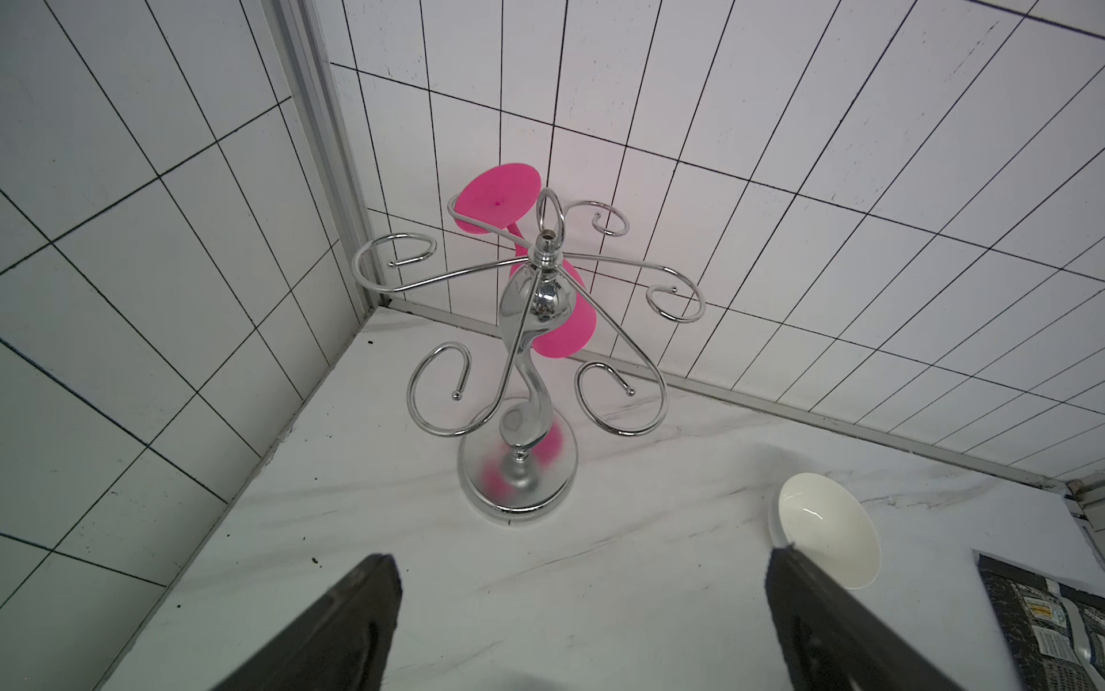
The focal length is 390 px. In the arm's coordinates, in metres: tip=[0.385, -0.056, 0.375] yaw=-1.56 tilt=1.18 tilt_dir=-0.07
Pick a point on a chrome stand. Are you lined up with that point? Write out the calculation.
Chrome stand: at (515, 466)
Going straight down, the gripper lands at: (494, 662)
Error right in the picture ≈ 0.004 m
Error up in the picture ≈ 0.173 m
Picture right, in the arm's axes = (cos(yaw), sin(yaw)) = (cos(-1.56), sin(-1.56)) = (0.011, -1.000)
Picture up, in the arm's axes = (-sin(yaw), cos(yaw)) = (1.000, 0.011)
Move = error right × picture right + error up × picture up = 0.004 × (0.011, -1.000) + 0.173 × (1.000, 0.011) = (0.173, -0.002) m
Goal = tip + move = (0.385, -0.056) + (0.173, -0.002) = (0.558, -0.058) m
Distance to move = √(0.173² + (-0.002)²) = 0.173 m
Lined up (within 0.02 m)? 0.173 ≥ 0.02, so no
